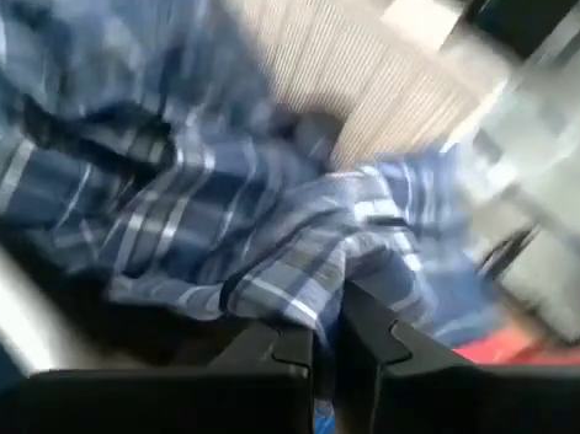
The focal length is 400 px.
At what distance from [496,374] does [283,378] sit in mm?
18

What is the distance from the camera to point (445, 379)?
0.134ft

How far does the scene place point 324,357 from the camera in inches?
3.22

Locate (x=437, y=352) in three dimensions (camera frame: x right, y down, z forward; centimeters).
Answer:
(2.3, 2.1, 6.3)

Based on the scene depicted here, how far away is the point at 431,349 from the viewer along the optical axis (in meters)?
0.06

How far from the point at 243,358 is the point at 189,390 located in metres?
0.03

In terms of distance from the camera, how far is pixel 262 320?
0.242 feet

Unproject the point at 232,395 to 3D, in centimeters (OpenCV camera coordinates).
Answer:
(-0.5, 1.5, 3.4)

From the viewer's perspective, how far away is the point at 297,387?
3.4 centimetres

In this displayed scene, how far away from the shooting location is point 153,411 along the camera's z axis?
3.4cm

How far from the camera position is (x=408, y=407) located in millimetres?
49

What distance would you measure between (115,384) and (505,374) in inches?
1.33

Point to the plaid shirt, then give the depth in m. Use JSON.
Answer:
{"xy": [312, 284], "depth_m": 0.085}

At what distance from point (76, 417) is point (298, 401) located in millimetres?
20

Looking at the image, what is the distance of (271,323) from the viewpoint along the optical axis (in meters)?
0.07
